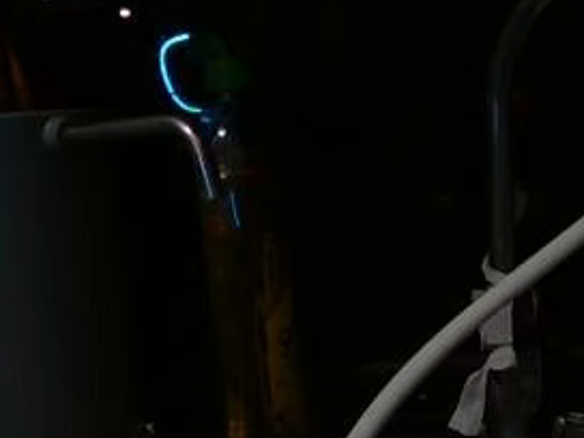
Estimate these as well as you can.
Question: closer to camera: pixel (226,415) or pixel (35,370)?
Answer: Pixel (35,370).

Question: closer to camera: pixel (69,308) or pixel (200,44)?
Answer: Pixel (69,308).

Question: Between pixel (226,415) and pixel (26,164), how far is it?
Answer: ~189 mm.

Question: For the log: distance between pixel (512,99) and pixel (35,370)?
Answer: ~296 mm.

